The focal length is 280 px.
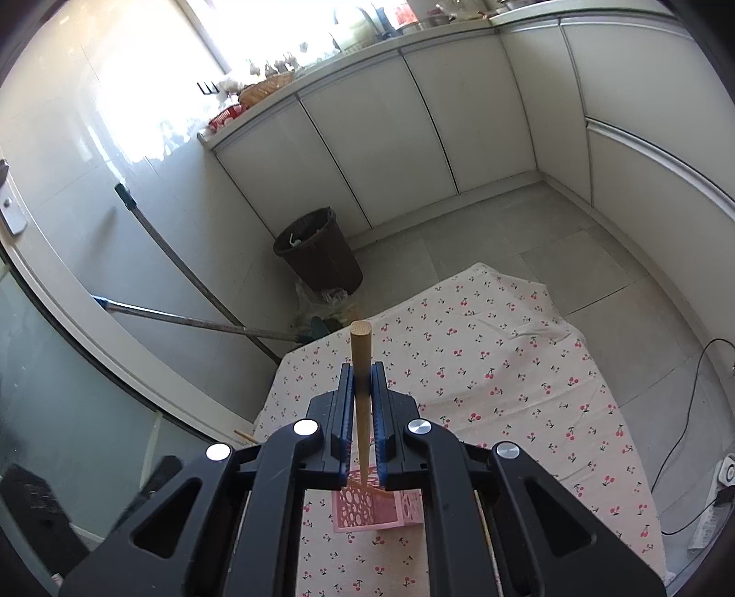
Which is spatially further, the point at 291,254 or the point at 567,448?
the point at 291,254

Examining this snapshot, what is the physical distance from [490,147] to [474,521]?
1203 millimetres

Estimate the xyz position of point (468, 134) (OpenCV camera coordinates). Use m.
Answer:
(0.405, -0.646, 0.886)

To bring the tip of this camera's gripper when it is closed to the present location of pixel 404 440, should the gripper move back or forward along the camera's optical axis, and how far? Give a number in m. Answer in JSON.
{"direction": "back", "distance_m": 0.052}

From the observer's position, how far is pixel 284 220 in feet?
3.694

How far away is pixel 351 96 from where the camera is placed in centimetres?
79.3

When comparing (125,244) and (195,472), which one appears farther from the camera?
(125,244)

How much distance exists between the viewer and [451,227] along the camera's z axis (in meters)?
1.094

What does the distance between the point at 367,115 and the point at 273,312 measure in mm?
789

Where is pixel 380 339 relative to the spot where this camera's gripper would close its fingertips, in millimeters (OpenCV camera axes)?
(31, 28, 377)

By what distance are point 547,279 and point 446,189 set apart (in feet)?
1.856

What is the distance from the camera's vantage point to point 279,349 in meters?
0.902

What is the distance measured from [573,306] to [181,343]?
1.011m

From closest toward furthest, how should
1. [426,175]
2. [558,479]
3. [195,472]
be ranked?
[195,472] → [558,479] → [426,175]

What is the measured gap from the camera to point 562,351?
0.334 m

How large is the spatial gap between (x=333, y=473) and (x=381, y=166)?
108.5 cm

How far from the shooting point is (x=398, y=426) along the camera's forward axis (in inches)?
3.25

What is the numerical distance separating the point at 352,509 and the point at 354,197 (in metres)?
1.047

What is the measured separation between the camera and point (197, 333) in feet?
2.063

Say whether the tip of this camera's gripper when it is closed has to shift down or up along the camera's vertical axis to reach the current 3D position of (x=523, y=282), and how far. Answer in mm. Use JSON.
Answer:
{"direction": "up", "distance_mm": 77}

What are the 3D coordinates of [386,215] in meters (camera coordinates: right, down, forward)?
(0.097, -0.369, 1.140)

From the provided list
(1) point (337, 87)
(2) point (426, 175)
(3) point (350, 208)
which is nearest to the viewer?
(1) point (337, 87)

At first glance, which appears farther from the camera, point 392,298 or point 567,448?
point 392,298

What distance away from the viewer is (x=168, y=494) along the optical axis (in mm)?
46

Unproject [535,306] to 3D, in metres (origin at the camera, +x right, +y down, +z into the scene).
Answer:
(0.309, 0.005, 0.438)

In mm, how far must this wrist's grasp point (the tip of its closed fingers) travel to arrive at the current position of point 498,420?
287

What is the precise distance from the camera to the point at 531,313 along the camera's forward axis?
15.44 inches
